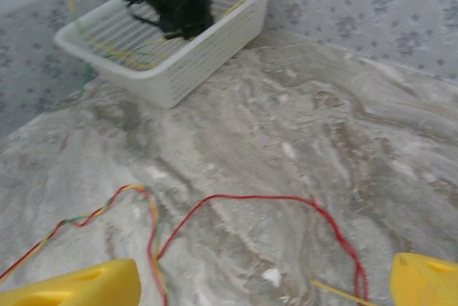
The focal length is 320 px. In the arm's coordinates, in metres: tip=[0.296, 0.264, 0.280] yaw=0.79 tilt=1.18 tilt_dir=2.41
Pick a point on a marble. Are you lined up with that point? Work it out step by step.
Marble: at (300, 117)
Going straight down, the gripper lands: below the picture
Gap right in the picture ≈ 0.035 m
Gap up in the picture ≈ 0.336 m
Picture right, in the arm's axes = (cos(yaw), sin(yaw)) = (cos(0.79), sin(0.79)) = (0.704, 0.710)
Picture up, in the arm's axes = (-sin(yaw), cos(yaw)) = (-0.710, 0.704)
Move = gap right * picture right + gap up * picture up = 0.035 * (0.704, 0.710) + 0.336 * (-0.710, 0.704) = (-0.214, 0.261) m
Goal = tip + move = (0.296, 0.264) + (-0.214, 0.261) = (0.082, 0.525) m
Length of the move = sqrt((-0.214)^2 + 0.261^2) = 0.338 m
Lined up (within 0.02 m)? 0.338 >= 0.02, so no
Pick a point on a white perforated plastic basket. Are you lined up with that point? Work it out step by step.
White perforated plastic basket: at (183, 63)
Going straight down, the gripper lands: below the picture
Gap right in the picture ≈ -0.136 m
Gap up in the picture ≈ 0.387 m
Picture right, in the arm's axes = (cos(yaw), sin(yaw)) = (cos(0.79), sin(0.79)) = (0.704, 0.710)
Picture up, in the arm's axes = (-sin(yaw), cos(yaw)) = (-0.710, 0.704)
Move = gap right * picture right + gap up * picture up = -0.136 * (0.704, 0.710) + 0.387 * (-0.710, 0.704) = (-0.371, 0.176) m
Goal = tip + move = (0.296, 0.264) + (-0.371, 0.176) = (-0.075, 0.440) m
Length of the move = sqrt((-0.371)^2 + 0.176^2) = 0.411 m
Lined up (within 0.02 m)? 0.411 >= 0.02, so no
